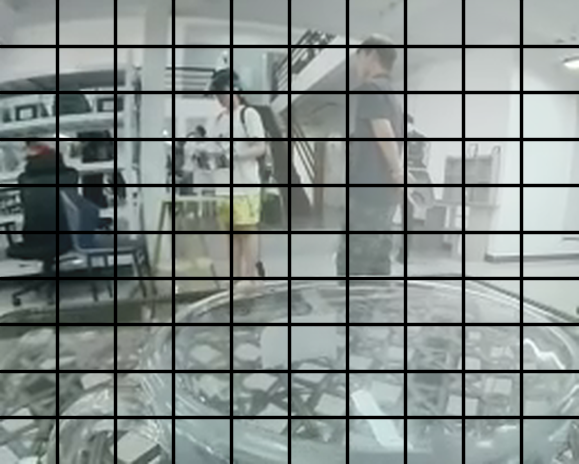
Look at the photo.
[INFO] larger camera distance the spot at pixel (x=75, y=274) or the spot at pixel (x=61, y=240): spot at pixel (x=75, y=274)
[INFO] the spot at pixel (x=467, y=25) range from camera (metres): 3.27
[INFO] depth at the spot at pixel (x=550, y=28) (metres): 2.86
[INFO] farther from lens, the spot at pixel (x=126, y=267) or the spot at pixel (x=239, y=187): spot at pixel (x=126, y=267)
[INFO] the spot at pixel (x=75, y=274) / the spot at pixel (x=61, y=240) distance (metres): 0.59
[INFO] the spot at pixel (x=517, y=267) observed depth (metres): 3.26
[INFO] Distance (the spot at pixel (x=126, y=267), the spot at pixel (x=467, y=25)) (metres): 4.35
